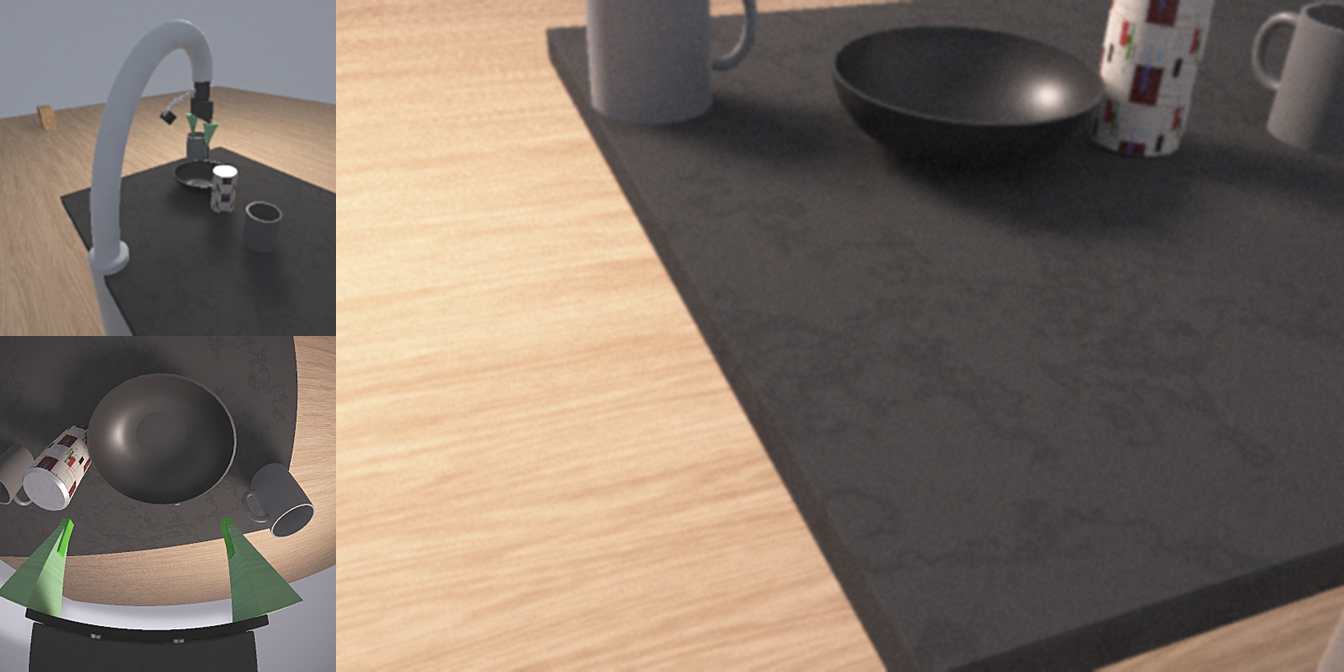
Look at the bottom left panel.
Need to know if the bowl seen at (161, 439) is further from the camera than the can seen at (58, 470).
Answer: yes
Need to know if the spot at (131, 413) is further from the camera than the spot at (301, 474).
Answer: no
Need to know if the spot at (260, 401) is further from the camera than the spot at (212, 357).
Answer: yes
